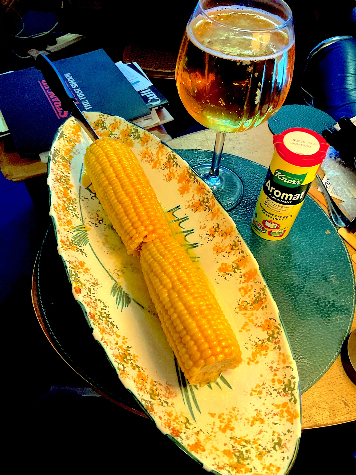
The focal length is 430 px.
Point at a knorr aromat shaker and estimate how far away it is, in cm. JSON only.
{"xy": [288, 181], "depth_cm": 42.8}
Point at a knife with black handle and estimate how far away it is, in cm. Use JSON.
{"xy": [63, 92], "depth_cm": 49.5}
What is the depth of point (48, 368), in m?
0.707
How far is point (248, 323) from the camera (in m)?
0.396
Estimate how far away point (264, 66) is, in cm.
39.5
